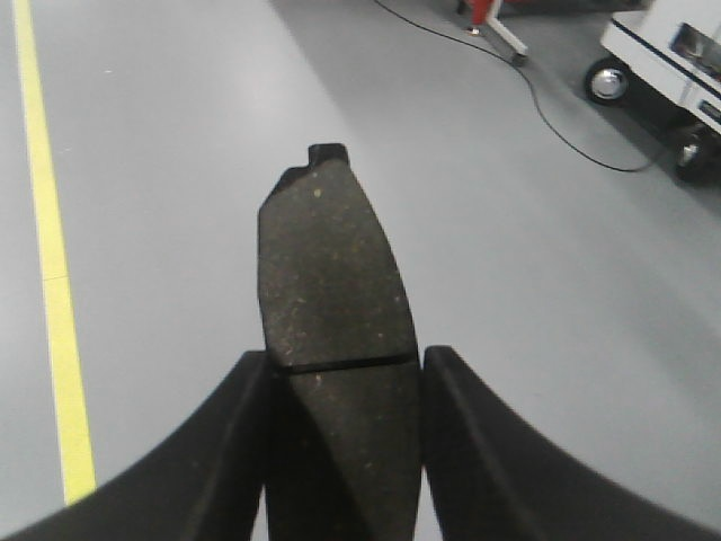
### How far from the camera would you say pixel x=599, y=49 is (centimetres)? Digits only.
265.6

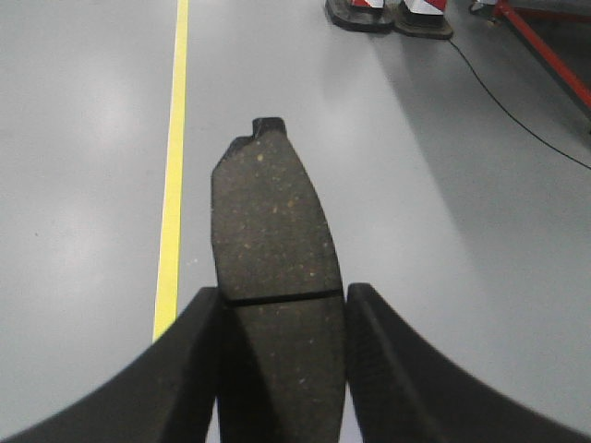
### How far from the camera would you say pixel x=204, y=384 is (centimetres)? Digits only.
10.3

